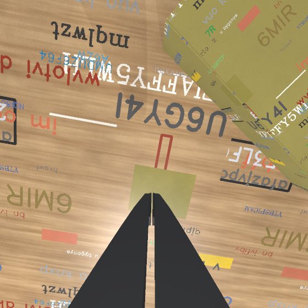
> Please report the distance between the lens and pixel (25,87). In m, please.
~0.131 m
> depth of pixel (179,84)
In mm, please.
~130 mm
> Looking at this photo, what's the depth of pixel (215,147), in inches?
~5.5 in
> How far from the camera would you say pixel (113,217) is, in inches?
~6.1 in
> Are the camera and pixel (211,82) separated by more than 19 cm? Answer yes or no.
no
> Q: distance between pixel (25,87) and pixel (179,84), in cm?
~13.7 cm
